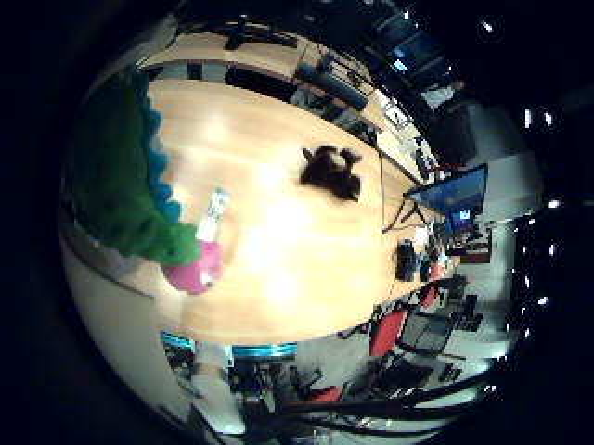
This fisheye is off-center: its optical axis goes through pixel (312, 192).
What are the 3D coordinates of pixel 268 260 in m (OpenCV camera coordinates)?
(-0.103, 0.142, 0.315)

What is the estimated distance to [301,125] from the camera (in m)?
0.434

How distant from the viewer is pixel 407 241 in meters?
0.617

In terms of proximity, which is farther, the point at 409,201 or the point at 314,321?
the point at 409,201

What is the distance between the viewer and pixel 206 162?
0.286 meters

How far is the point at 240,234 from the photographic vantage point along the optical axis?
29.8 cm

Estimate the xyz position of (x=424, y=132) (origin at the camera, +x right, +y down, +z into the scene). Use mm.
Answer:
(1834, -1118, 1709)

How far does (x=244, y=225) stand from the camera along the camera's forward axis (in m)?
0.306

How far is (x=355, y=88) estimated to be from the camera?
0.538m

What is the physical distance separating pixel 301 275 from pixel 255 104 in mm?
526

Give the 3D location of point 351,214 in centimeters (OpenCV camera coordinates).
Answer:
(13.7, 4.3, 45.9)

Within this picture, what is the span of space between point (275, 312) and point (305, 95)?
1.757 metres

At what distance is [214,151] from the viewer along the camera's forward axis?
0.976 feet

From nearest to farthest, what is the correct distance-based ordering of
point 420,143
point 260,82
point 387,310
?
point 260,82 → point 420,143 → point 387,310

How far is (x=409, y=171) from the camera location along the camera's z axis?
32.87 inches

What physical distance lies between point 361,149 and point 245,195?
48.2 centimetres

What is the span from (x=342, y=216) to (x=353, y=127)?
96.6cm

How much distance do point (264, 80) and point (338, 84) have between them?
20.13 inches

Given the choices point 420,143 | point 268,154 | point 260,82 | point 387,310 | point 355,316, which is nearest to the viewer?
point 268,154

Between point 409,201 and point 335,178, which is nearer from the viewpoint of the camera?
point 335,178

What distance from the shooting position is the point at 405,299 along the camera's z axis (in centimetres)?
143.3

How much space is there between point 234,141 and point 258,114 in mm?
126
